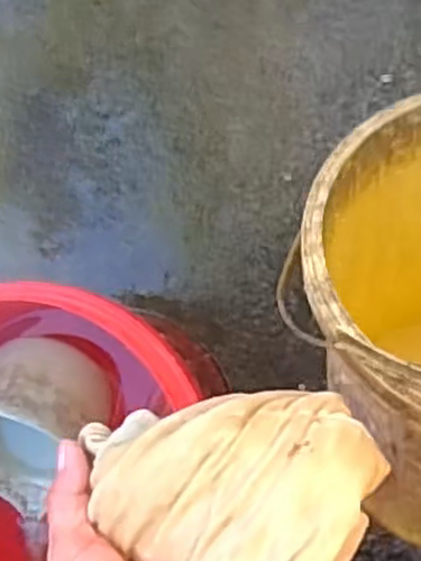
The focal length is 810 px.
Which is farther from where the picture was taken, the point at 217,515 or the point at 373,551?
the point at 373,551

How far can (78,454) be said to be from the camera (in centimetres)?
37.0

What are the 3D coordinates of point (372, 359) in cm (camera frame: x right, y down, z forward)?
(9.3, 4.6, 46.4)

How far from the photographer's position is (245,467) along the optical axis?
33.3cm

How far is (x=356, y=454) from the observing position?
34.0 cm

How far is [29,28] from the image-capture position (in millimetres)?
951

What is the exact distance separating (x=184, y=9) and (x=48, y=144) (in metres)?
0.22

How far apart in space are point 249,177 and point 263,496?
0.61m

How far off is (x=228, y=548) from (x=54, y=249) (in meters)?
0.66

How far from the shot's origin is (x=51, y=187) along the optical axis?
94.7 centimetres

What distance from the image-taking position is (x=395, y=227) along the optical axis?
2.285ft

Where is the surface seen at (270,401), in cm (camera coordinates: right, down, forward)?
(2.6, 5.3, 35.1)

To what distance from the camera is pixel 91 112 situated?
3.086ft

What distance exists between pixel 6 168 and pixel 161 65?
8.48 inches

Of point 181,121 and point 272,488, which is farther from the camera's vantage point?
point 181,121

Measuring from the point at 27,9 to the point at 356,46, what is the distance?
0.38m

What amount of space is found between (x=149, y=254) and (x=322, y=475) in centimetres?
61.8

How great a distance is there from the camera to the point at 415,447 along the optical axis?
0.53m

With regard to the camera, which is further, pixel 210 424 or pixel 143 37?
pixel 143 37

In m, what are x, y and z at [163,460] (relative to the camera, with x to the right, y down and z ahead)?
(-0.020, 0.076, 0.341)

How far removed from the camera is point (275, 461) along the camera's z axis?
13.12 inches
